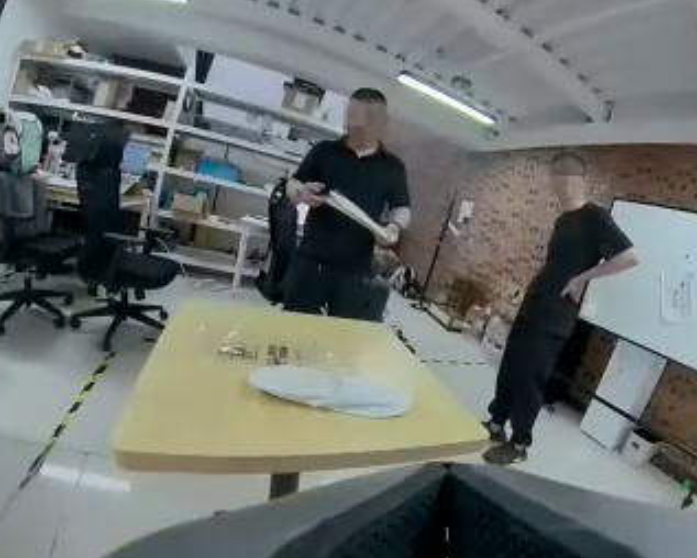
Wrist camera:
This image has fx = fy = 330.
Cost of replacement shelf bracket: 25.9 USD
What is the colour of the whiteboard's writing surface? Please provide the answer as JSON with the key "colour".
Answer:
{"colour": "white"}
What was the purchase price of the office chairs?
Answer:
The photo cannot show this.
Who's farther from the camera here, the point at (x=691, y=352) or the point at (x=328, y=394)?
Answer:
the point at (x=691, y=352)
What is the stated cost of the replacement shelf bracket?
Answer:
25.9 USD
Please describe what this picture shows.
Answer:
The picture shows an indoor workspace where two people in dark clothing stand near a table, with shelves, office chairs, a brick wall and a whiteboard around them.
